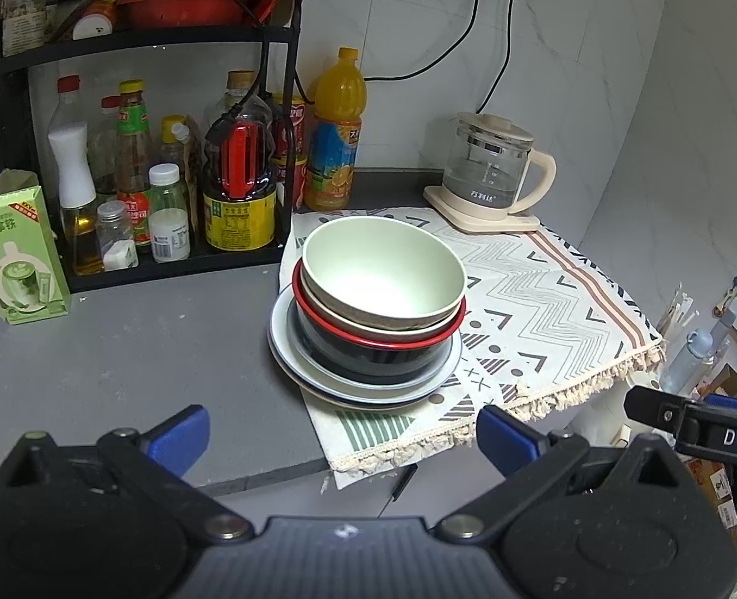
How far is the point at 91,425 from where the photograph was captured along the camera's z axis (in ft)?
1.048

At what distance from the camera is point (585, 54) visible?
80.0 centimetres

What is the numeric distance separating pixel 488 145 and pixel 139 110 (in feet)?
1.833

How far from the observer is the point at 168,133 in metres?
0.449

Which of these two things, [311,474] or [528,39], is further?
[528,39]

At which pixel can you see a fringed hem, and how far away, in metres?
[556,397], 0.486 metres

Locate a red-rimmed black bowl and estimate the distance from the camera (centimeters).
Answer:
(378, 355), 34.4 centimeters

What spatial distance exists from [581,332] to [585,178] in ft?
2.602

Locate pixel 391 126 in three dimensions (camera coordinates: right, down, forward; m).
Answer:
(0.049, -0.341, 0.748)

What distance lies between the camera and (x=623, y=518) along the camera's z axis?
5.4cm

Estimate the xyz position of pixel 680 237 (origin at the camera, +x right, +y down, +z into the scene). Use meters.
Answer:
(0.982, -0.204, 0.980)

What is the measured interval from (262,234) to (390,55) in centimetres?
41.9

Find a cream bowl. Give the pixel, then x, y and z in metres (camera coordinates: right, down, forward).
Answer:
(338, 307), at (-0.024, 0.006, 0.326)

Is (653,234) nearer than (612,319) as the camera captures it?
No

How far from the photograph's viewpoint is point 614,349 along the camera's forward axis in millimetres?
561

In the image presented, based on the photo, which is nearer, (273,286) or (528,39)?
(273,286)

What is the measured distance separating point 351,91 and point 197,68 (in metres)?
0.246

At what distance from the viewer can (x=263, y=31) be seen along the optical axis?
0.372 m

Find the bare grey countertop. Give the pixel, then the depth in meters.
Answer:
[133, 352], 0.399 meters

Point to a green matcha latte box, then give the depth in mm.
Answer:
[19,257], 334 mm

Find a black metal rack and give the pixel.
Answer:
(2, 113)

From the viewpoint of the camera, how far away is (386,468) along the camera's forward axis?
38.2 centimetres

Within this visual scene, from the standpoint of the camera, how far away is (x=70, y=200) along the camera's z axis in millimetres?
390
